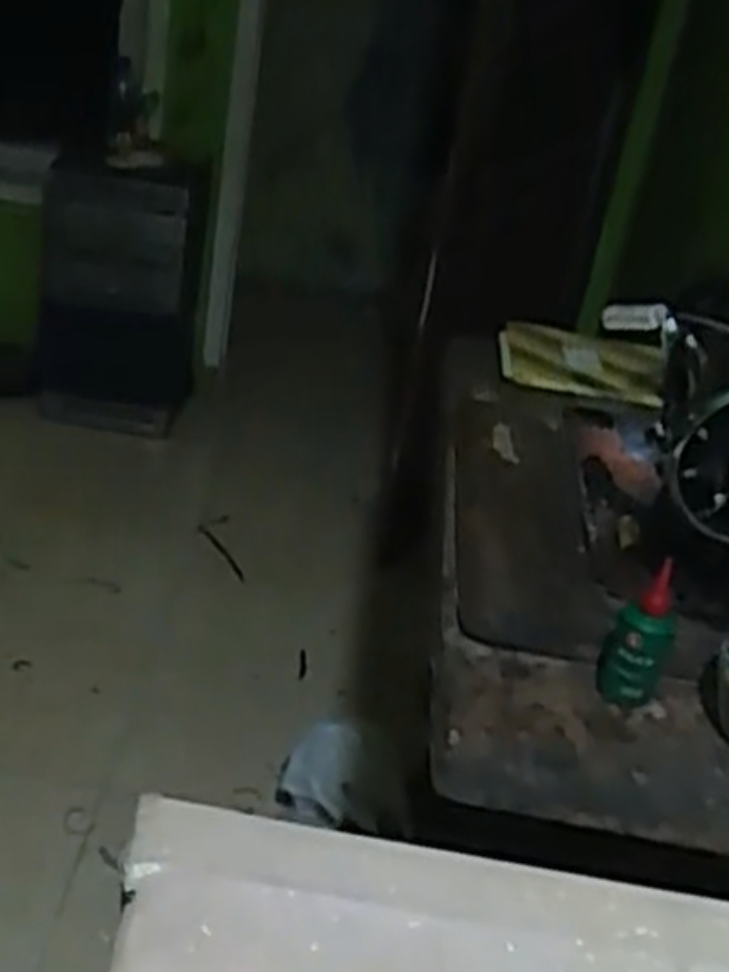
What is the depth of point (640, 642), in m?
0.904
